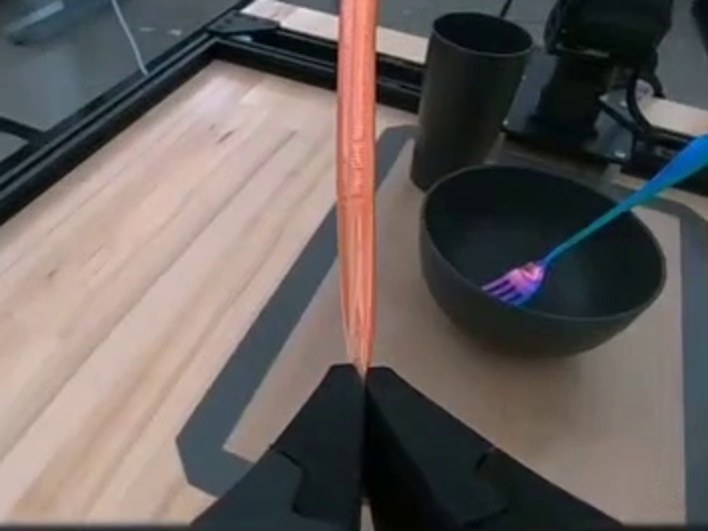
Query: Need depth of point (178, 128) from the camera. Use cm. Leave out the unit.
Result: 58.4
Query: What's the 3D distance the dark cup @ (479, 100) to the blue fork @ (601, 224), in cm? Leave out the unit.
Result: 12.7
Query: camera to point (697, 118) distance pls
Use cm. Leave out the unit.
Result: 72.2
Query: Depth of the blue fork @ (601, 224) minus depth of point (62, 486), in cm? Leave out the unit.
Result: 12.0
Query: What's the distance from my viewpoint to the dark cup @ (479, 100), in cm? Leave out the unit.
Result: 48.6
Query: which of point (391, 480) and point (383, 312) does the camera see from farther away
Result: point (383, 312)
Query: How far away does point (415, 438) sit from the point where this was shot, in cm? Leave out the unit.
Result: 7.8
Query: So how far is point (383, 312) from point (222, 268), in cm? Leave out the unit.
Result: 11.8
